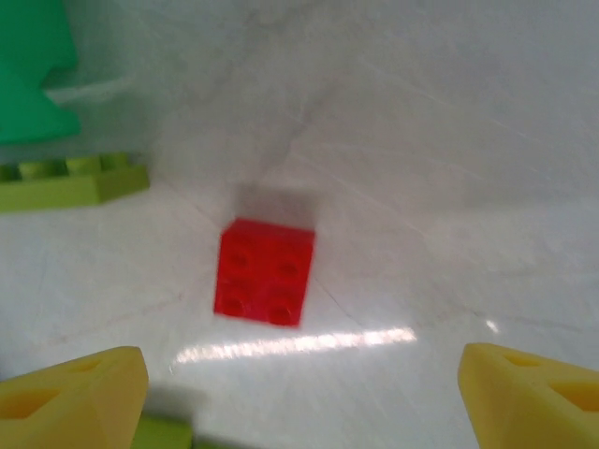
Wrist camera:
1. ok so the point at [123, 183] and the point at [425, 413], which one is further away from the camera in this shot
point at [425, 413]
2. What is the distance between the camera and the point at [417, 55]? Answer in centimeters. No need to be exact.
12
3. The point at [352, 224] — depth? Answer in centimeters. No need to be exact.
14
4. What's the distance to the point at [53, 146] from the camera position? Answer in centimeters. No need to be exact.
14
5. Estimate how far from the lens the point at [255, 243] is. Answer in centimeters. No need to be exact.
12
6. how far away is the point at [241, 60] from the camera in this shot
Answer in centimeters. No need to be exact.
12
7. Find the distance between the point at [417, 55] and the point at [241, 60]. Answer in centimeters. No need to be exact.
6
